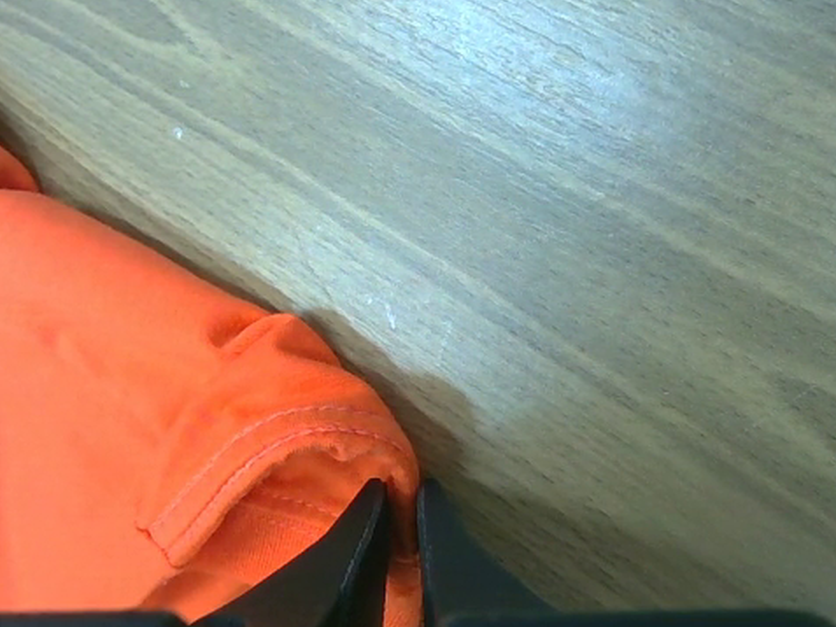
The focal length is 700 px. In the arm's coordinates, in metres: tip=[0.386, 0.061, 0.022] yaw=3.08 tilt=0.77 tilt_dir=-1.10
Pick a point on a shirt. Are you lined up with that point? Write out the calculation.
Shirt: pixel (41, 365)
Spot straight below the gripper: (403, 495)
Gap right in the image ~ -0.109 m
Gap up in the image ~ 0.022 m
Image right, in the arm's axes = (cos(yaw), sin(yaw)) = (cos(3.08), sin(3.08)) = (-0.998, 0.062)
Image up, in the arm's axes = (-sin(yaw), cos(yaw)) = (-0.062, -0.998)
Move = gap right * image right + gap up * image up = -0.109 * (-0.998, 0.062) + 0.022 * (-0.062, -0.998) = (0.107, -0.029) m
New position = tip + move = (0.386, 0.061) + (0.107, -0.029) = (0.493, 0.032) m
Distance to move = sqrt(0.107**2 + (-0.029)**2) = 0.111 m
Lined up (within 0.02 m)? 0.111 >= 0.02, so no
